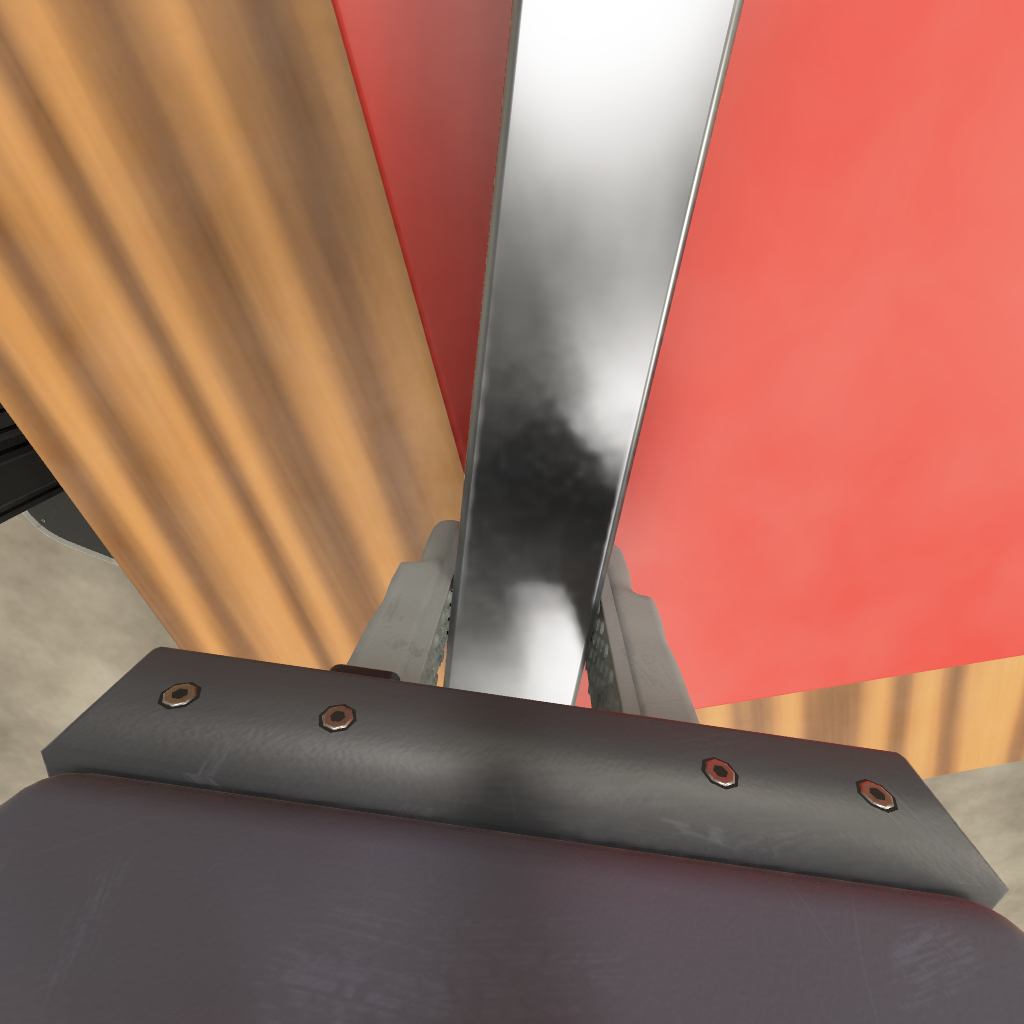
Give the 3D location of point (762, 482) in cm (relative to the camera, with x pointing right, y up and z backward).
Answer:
(8.3, 1.0, -17.1)

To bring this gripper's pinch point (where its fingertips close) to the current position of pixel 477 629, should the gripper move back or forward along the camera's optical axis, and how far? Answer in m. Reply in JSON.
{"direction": "back", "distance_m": 0.035}

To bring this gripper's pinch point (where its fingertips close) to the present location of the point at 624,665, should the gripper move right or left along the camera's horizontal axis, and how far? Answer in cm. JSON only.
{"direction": "right", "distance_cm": 1.9}

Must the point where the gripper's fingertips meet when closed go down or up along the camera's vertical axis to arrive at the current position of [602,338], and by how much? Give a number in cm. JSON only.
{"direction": "up", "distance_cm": 4.8}

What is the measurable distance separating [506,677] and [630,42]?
0.130 metres

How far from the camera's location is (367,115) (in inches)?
5.00

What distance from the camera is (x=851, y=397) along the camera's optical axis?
15.9 cm

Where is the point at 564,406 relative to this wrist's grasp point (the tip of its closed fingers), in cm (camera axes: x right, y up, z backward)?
(0.7, 3.6, 5.8)

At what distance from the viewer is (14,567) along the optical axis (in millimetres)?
1328

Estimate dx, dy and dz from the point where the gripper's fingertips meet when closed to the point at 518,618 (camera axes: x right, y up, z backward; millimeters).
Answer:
(-3, -11, 37)

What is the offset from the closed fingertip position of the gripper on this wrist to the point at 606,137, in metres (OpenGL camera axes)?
(0.012, 0.078, 0.077)

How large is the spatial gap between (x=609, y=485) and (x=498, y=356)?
0.117ft

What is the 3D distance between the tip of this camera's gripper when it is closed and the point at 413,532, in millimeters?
163

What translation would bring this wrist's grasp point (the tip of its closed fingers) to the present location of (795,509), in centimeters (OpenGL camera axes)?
(9.3, 1.6, -1.2)

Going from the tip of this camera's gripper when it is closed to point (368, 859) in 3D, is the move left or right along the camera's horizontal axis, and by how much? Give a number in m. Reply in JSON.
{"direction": "left", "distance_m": 0.018}

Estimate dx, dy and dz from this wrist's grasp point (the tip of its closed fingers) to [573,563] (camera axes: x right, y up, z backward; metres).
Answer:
(0.010, 0.003, 0.044)

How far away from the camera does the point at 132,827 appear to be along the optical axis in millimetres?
50

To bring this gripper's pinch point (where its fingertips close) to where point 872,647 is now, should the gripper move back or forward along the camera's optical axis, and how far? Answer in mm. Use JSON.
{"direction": "forward", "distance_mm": 39}

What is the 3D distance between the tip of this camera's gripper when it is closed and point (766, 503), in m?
0.085

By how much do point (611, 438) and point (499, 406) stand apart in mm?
24
